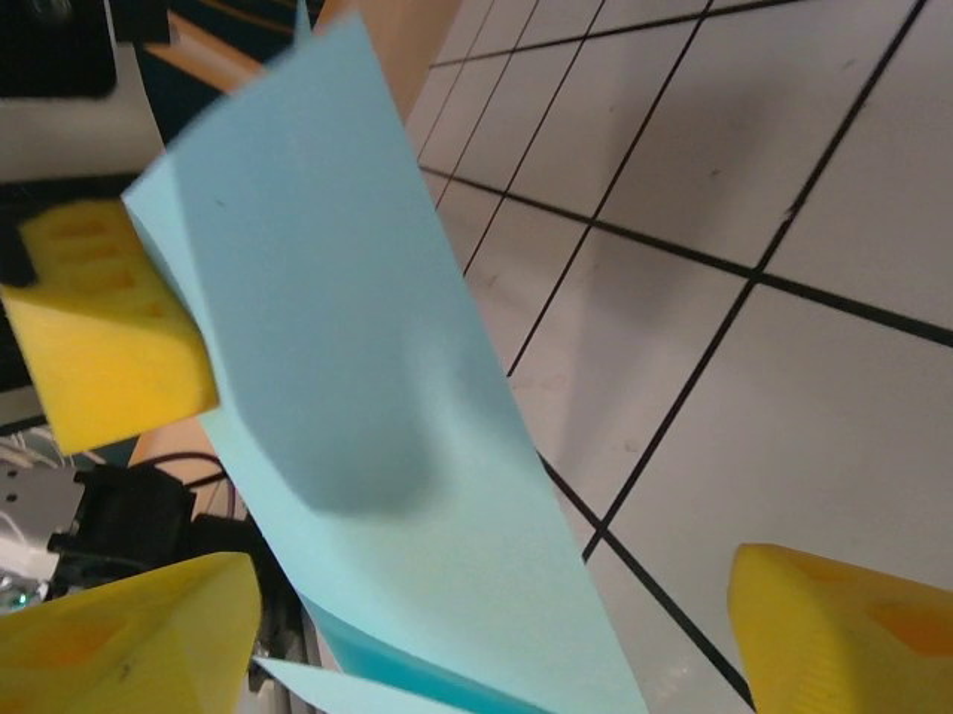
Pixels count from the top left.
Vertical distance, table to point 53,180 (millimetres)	185
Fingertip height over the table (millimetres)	98
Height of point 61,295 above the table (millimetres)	169
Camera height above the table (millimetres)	156
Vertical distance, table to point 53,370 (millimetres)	166
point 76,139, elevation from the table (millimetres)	184
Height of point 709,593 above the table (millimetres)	0
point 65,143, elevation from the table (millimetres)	186
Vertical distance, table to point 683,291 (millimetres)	0
